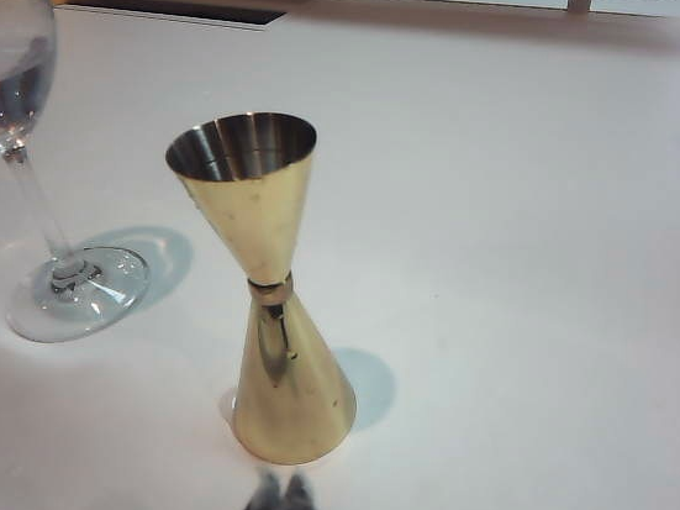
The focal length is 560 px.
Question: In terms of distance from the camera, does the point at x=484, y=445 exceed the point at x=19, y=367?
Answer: No

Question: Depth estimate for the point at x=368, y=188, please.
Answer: 36.9 cm

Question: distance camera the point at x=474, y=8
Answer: 65.4 cm

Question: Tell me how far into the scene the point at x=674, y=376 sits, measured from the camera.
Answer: 23.6 cm

